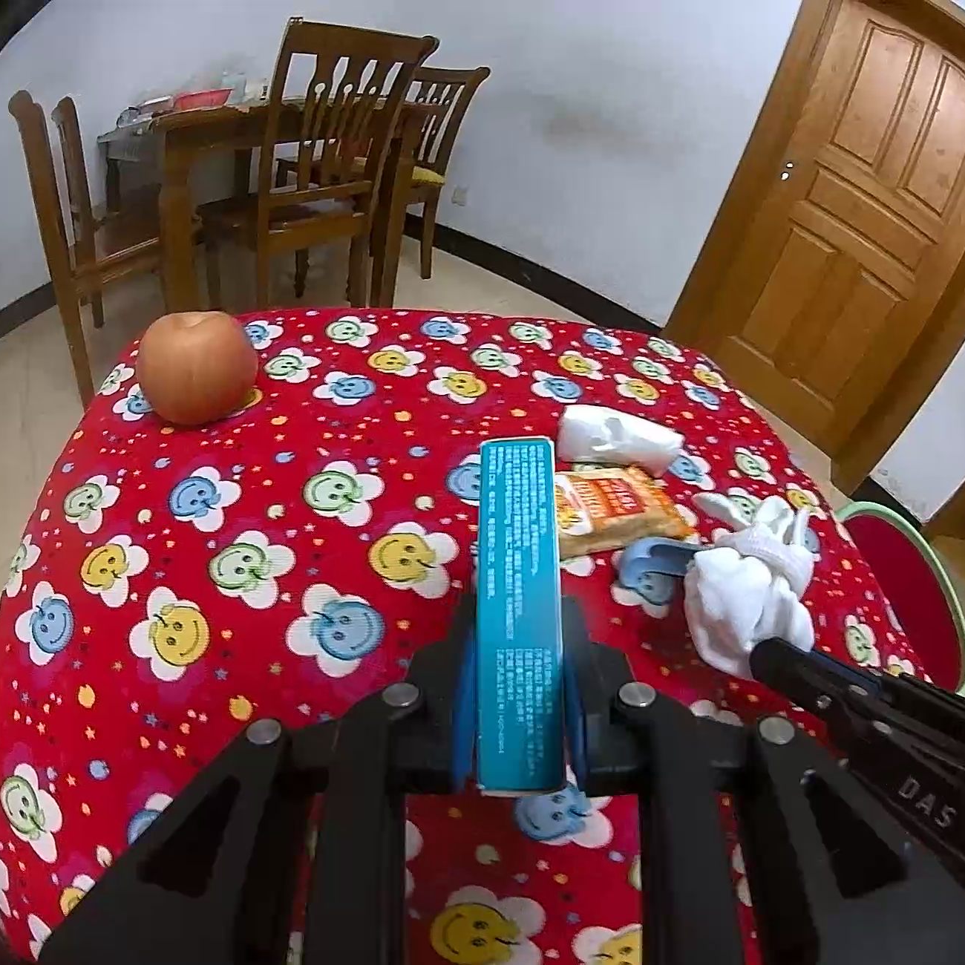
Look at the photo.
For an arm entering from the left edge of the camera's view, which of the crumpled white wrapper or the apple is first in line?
the apple

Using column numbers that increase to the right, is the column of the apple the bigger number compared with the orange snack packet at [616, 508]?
no

